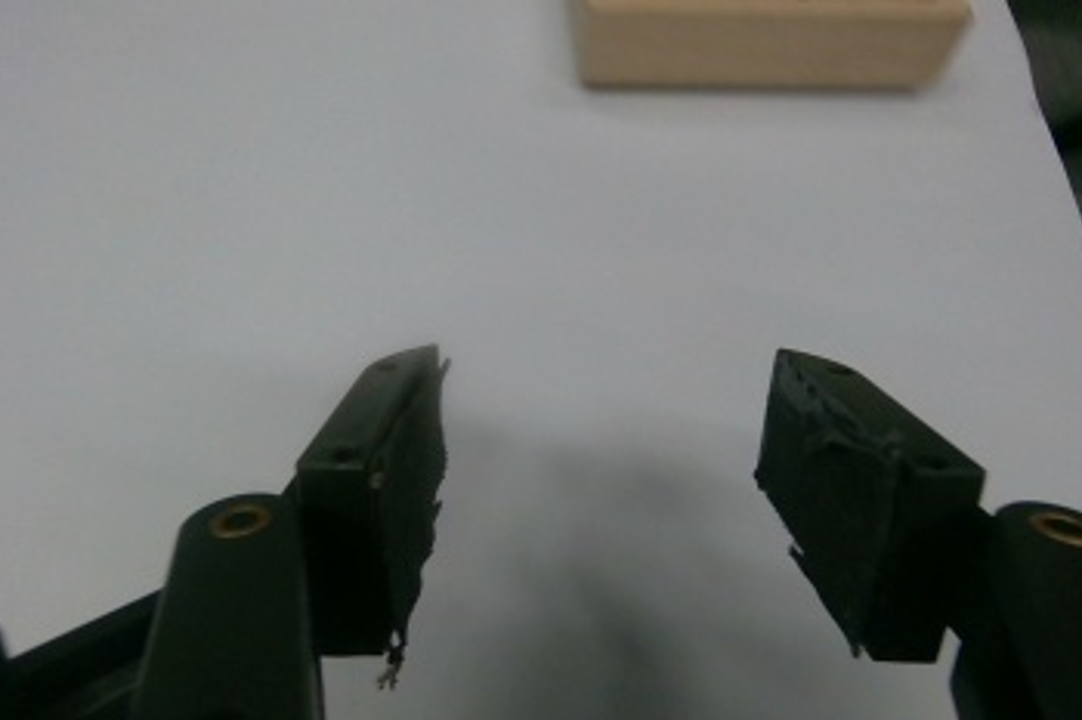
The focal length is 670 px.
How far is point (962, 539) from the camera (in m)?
0.07
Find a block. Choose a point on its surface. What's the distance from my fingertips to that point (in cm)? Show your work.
Where the fingertips would meet: pixel (589, 409), depth: about 11.2 cm
Block: pixel (653, 41), depth: about 20.5 cm
Forward = object depth - fingertip depth = 20.5 - 11.2 = 9.3 cm
Right of the fingertips: about 2.7 cm
Down from the fingertips: about -10.7 cm
Straight-line distance = sqrt(forward^2 + right^2 + down^2) = sqrt(9.3^2 + 2.7^2 + (-10.7)^2) = 14.4 cm
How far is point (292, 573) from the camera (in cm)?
6.1
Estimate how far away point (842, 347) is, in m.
0.17
